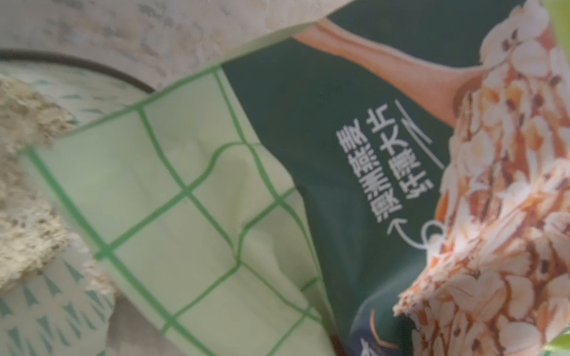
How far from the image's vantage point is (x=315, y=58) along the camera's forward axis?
0.090 m

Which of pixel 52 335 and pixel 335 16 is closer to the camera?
pixel 335 16

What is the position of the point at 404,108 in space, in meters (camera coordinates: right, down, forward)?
(0.032, -0.017, 0.082)

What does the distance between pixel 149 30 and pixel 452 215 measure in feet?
0.495

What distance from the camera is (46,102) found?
133 millimetres

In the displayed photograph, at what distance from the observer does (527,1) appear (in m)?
0.072

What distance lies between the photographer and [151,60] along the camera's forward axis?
0.560ft

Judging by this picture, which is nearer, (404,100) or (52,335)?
(404,100)

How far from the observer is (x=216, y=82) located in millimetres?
90

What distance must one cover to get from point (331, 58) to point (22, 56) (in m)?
0.113

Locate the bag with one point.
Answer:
(368, 172)

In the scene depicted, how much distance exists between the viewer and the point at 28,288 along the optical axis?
152 mm

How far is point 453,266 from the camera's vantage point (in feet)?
0.260

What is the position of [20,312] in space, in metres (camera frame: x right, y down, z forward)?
(-0.107, 0.053, 0.146)

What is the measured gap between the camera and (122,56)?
160 millimetres

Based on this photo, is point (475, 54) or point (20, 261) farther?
point (20, 261)
